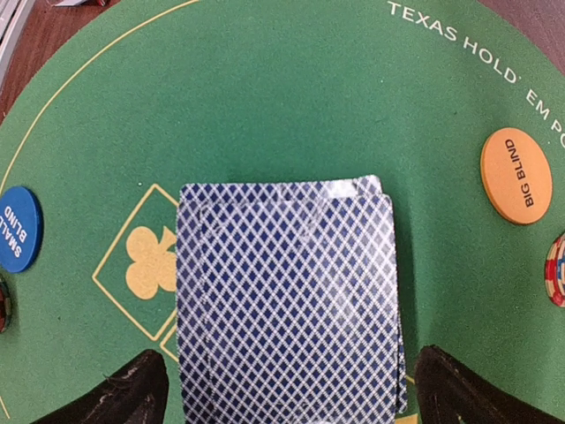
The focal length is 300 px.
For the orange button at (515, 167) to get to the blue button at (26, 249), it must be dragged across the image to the left.
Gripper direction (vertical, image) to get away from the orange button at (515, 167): down.
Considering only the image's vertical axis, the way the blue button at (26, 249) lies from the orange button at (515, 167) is down.
